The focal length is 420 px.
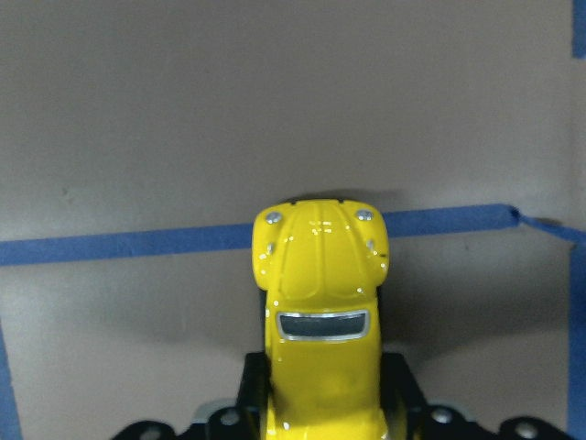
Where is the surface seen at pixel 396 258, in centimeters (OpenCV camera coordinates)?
(4.0, 1.6, 17.0)

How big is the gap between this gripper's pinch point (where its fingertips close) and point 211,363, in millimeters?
51

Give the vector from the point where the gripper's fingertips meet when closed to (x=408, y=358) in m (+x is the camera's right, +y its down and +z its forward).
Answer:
(0.035, 0.000, 0.016)

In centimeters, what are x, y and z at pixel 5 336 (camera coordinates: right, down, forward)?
(-12.3, 4.9, 17.8)

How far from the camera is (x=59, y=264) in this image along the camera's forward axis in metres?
0.17

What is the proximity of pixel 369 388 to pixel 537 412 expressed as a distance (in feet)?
0.30

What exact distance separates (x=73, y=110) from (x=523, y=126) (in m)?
0.17

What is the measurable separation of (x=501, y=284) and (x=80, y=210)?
0.17m

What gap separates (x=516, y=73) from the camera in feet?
0.52

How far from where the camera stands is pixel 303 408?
0.14 metres

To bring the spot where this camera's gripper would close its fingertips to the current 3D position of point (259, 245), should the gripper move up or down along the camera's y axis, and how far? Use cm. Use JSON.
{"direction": "up", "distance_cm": 4.9}

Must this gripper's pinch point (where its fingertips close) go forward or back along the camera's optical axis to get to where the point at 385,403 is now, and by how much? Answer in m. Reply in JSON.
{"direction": "back", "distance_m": 0.019}

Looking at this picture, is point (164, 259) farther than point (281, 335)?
Yes

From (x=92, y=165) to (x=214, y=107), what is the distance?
2.11 inches

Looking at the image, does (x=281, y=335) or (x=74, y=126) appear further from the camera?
(x=74, y=126)

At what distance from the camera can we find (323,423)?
0.14 m

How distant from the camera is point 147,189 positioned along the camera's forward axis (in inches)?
6.61

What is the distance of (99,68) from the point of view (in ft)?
0.53

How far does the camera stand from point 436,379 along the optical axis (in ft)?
0.58

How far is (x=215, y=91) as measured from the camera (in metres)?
0.16

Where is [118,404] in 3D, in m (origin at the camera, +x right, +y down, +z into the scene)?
(-0.077, 0.080, 0.182)

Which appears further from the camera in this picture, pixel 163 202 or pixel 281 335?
pixel 163 202

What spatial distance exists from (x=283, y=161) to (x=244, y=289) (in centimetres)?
5.4

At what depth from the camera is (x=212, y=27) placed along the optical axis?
0.16m

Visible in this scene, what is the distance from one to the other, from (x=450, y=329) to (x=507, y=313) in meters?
0.02
